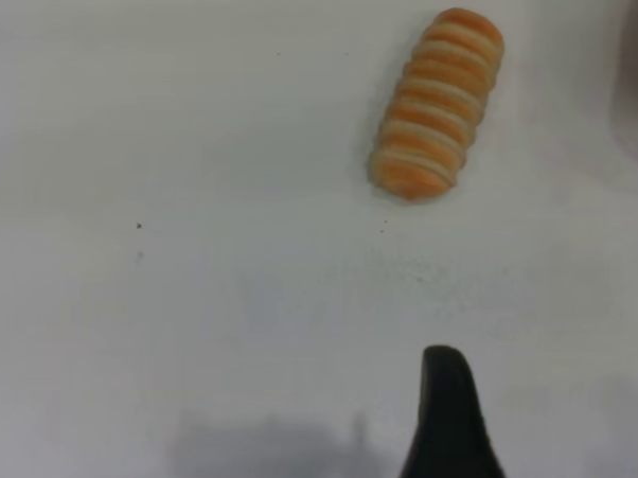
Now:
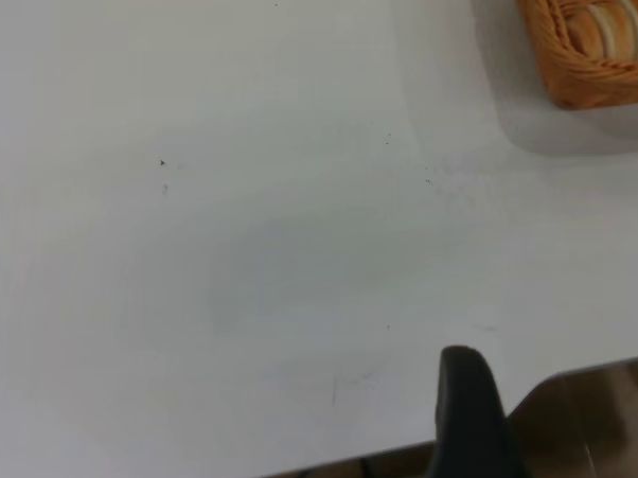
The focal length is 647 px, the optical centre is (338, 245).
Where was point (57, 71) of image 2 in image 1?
[30, 102]
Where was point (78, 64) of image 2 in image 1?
[55, 96]
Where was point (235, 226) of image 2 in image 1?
[211, 308]
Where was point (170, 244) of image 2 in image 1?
[138, 321]
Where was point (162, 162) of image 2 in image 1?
[138, 225]
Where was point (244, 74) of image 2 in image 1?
[236, 133]
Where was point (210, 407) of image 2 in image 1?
out of view
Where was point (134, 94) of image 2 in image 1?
[113, 141]
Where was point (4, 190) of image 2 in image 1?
out of view
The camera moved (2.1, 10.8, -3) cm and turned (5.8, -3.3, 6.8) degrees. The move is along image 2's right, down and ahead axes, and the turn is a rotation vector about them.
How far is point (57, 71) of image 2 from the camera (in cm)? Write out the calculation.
Same point in image 1: (30, 102)
Lens distortion: small
Corrected for the turn = (30, 102) rotated by (-5.8, 3.3, -6.8) degrees = (68, 206)
Shift in y = 206 - 71 = 135 px
Pixels from centre = 206 - 245 = -39 px
Depth = (focal length * move down - pixels from centre * move ahead) / shift = (647 * 10.8 - (-39) * (-3)) / 135 = (6987.6 - 117) / 135 = 6870.6 / 135 = 50.9 cm
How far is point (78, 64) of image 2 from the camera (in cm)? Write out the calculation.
Same point in image 1: (55, 96)
Lens distortion: small
Corrected for the turn = (55, 96) rotated by (-5.8, 3.3, -6.8) degrees = (91, 197)
Shift in y = 197 - 64 = 133 px
Pixels from centre = 197 - 245 = -48 px
Depth = (focal length * move down - pixels from centre * move ahead) / shift = (647 * 10.8 - (-48) * (-3)) / 133 = (6987.6 - 144) / 133 = 6843.6 / 133 = 51.5 cm
